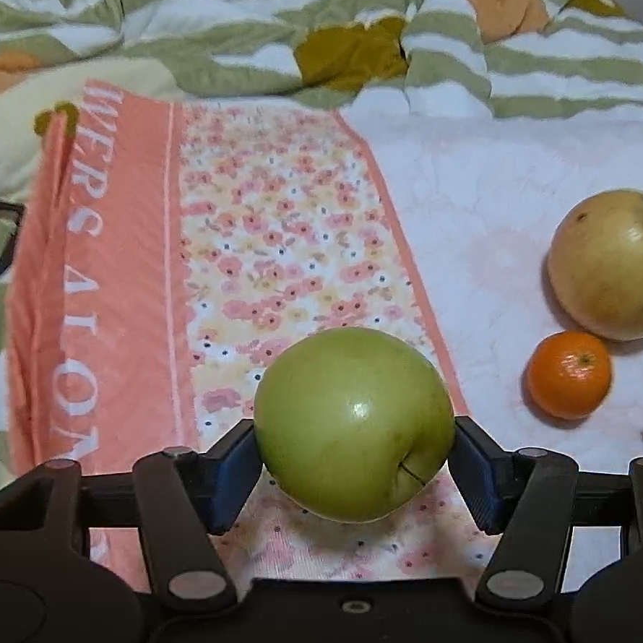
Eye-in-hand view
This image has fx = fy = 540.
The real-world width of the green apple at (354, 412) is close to 5.0 cm.
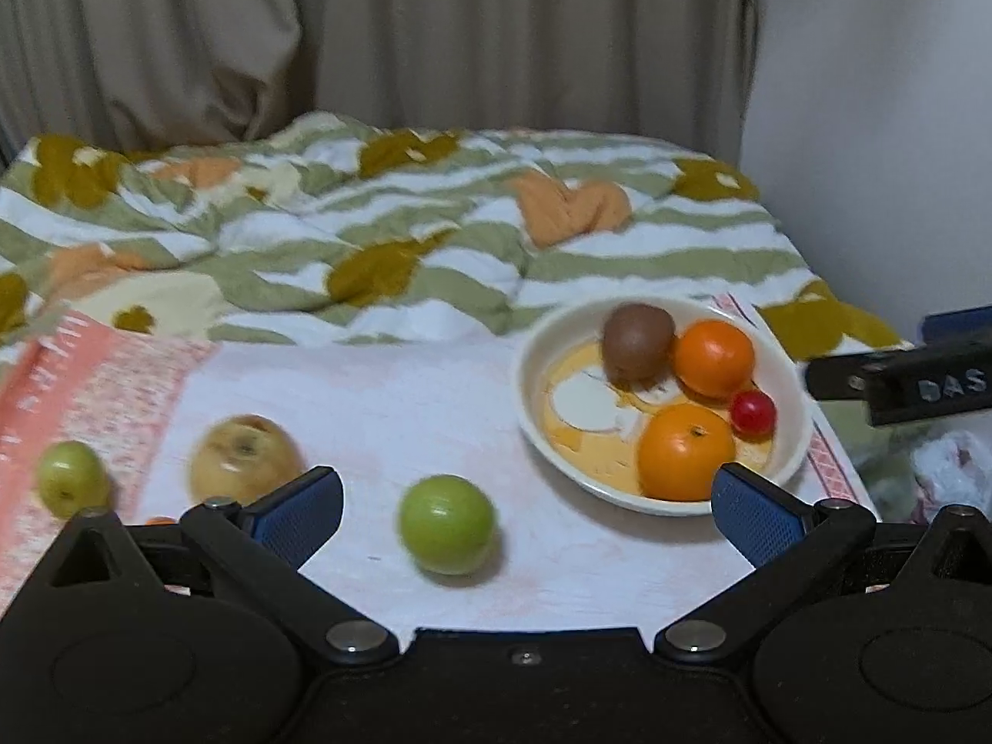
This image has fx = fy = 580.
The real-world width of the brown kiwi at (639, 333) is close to 4.9 cm.
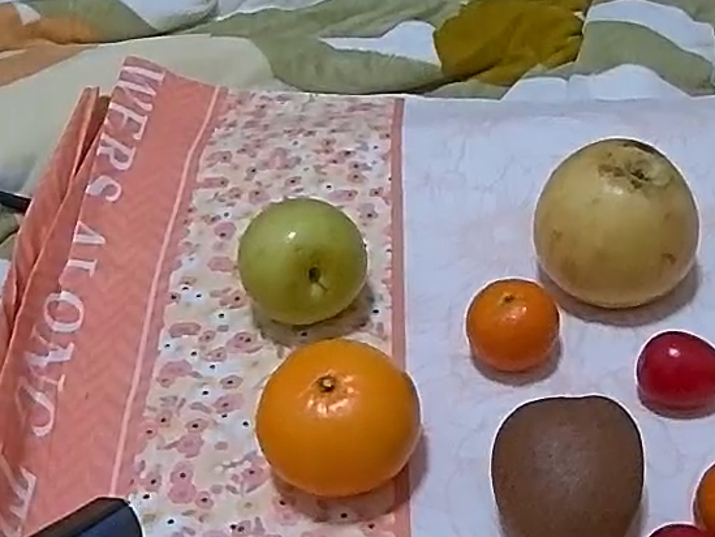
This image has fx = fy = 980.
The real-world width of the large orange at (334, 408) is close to 5.6 cm.
